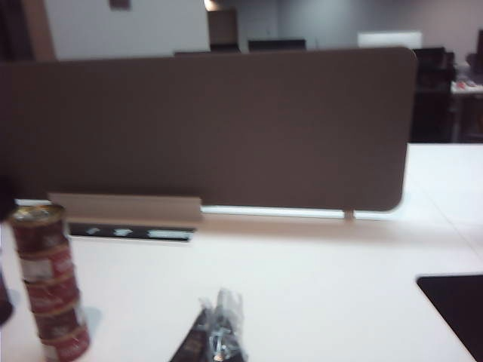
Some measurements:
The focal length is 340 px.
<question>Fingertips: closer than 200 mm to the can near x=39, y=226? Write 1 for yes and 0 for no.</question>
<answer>0</answer>
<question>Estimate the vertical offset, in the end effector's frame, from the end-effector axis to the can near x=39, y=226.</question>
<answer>down by 149 mm</answer>
